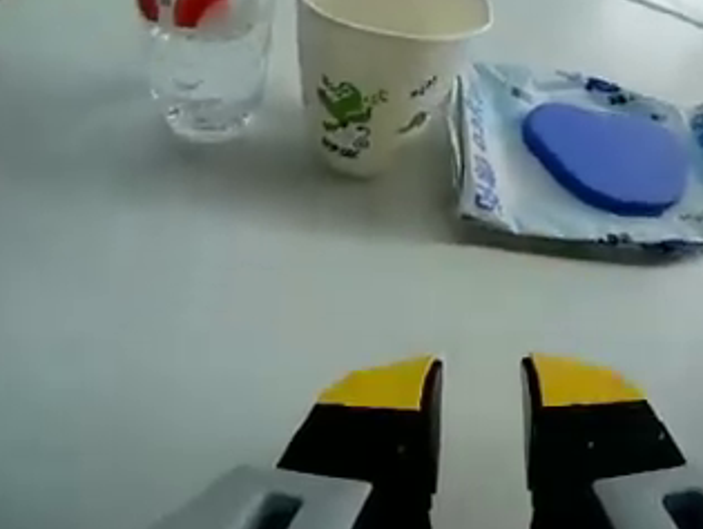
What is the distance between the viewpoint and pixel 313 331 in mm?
171

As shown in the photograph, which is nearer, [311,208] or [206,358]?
[206,358]

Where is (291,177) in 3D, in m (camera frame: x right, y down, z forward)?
(-0.027, -0.036, 0.202)

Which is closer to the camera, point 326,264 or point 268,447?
point 268,447

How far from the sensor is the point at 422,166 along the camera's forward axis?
0.701 feet

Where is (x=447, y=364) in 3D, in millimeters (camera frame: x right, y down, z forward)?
(33, 38, 170)

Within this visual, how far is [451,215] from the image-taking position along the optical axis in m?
0.203

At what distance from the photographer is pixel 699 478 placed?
0.166 ft

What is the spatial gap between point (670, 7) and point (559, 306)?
430mm

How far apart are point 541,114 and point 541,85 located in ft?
0.101

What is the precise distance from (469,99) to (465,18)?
0.196ft

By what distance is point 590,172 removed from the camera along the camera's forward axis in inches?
8.24

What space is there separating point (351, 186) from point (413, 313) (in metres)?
0.063

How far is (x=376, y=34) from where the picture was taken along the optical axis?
13.4 centimetres

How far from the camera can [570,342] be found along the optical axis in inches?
6.95

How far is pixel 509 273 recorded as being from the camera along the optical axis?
0.625 ft

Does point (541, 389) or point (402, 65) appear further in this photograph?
point (402, 65)
